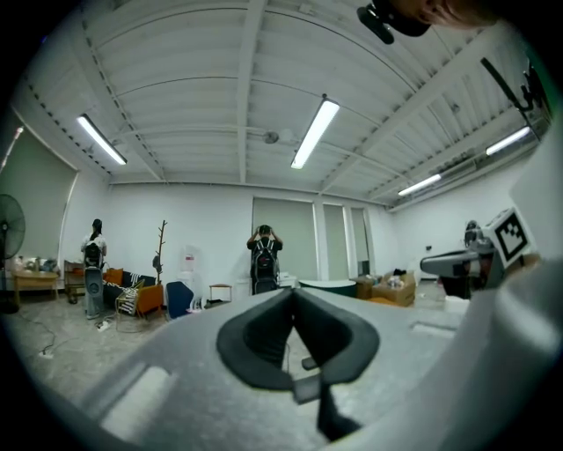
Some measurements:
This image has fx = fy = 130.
i need the depth for the point at <365, 218>
No need to be exact. Tell me briefly. Looks like 3.9 m.
Looking at this photo, what's the depth of the point at <272, 283>? No need to be exact. Tell me briefly. Approximately 1.8 m.
Give me the range from the camera to the point at <281, 173>. No need to be exact. Tell me briefly. I'd estimate 2.8 m.
Find the distance between the point at <298, 141> and the camera. No need to be exact. Tell me briefly. Estimated at 1.6 m.
Next: the point at <318, 155> or the point at <293, 210>, which is closer to the camera? Tell me briefly. I'd say the point at <318, 155>.
distance from camera to the point at <403, 158>? No need to be exact. Tell me briefly. About 2.1 m from the camera.
Next, the distance between the point at <403, 158> and the point at <293, 210>. No need to be exact. Tell me briefly. I'd say 2.7 m.
How much distance lies between the point at <298, 141> and the point at <318, 155>, point to point? No need to be exact. Tell me briefly. The distance is about 0.8 m.
